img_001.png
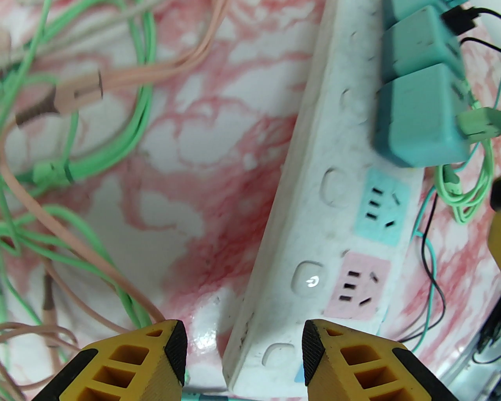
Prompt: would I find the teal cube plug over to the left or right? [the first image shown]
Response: Right

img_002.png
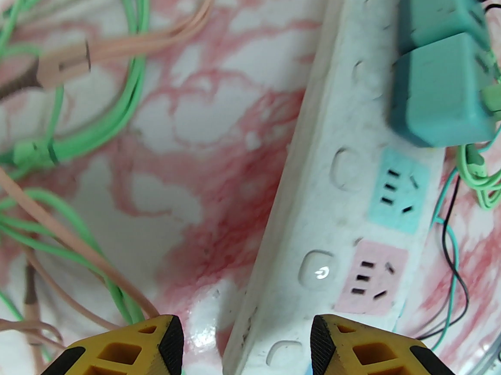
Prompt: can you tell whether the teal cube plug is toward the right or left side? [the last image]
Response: Right

